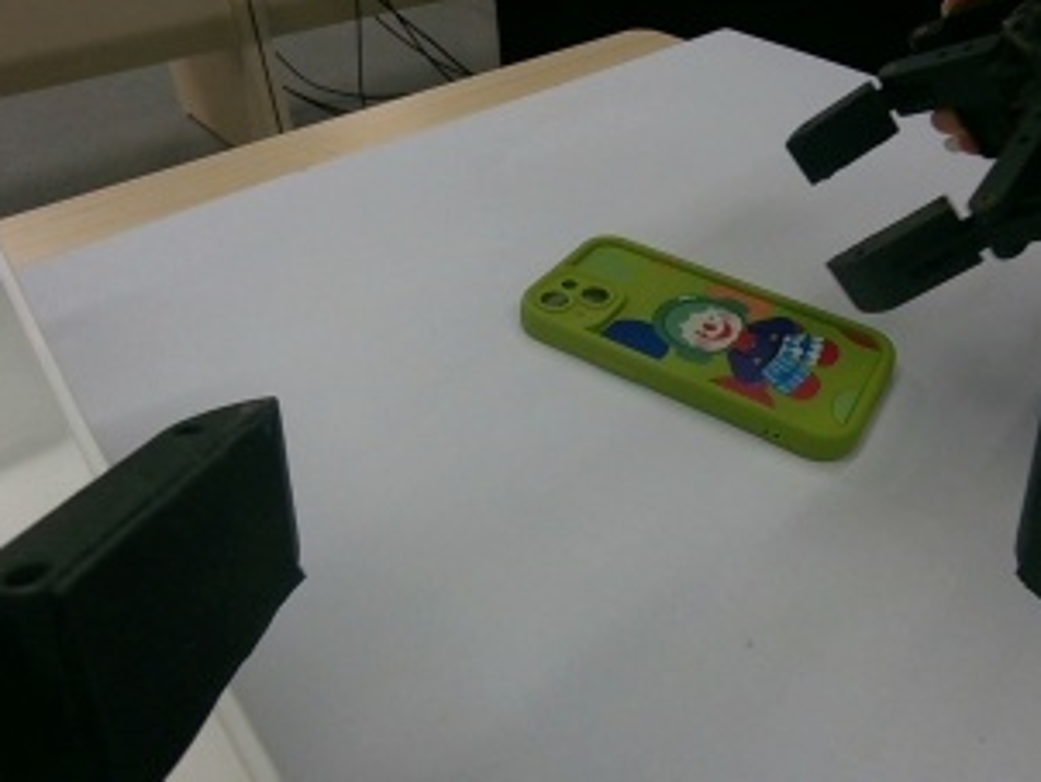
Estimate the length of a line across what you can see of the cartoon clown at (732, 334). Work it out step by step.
Physical span ~ 7.2 cm
Edge pixels: (674, 301), (817, 384)
Span in the image = sqrt((817 - 674)**2 + (384 - 301)**2) = 165 px
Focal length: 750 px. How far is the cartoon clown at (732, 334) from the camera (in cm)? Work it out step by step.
Depth = focal length * physical span / span in the image = 750 * 7.2 / 165 = 32.7 cm
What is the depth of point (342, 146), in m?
0.500
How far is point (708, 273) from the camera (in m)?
0.344
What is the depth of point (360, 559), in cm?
23.7
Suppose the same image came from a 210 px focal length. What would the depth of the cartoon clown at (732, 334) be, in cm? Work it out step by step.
Depth = focal length * physical span / span in the image = 210 * 7.2 / 165 = 9.2 cm
